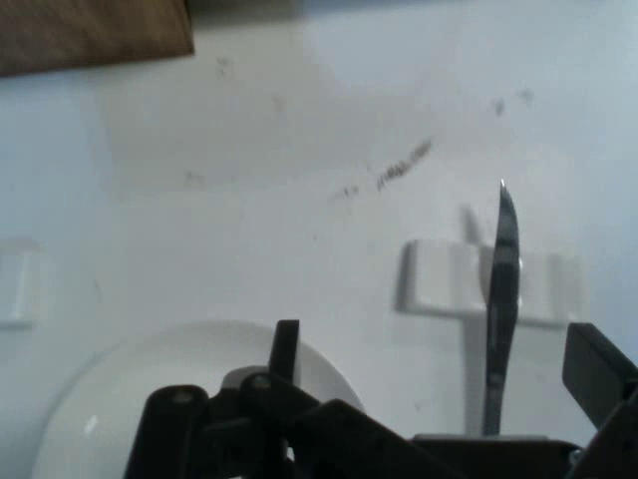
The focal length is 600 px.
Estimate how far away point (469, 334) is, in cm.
36.1
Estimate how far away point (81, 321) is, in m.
0.346
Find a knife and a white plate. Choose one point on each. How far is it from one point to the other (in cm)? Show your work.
Knife: at (505, 264), depth ≈ 35.0 cm
White plate: at (90, 434), depth ≈ 31.9 cm
Offset across the image ≈ 24.4 cm
Depth offset = 35.0 - 31.9 = 3.1 cm
Total distance = sqrt(offset across the image^2 + depth offset^2) = sqrt(24.4^2 + 3.1^2) = 24.6 cm
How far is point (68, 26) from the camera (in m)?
0.329
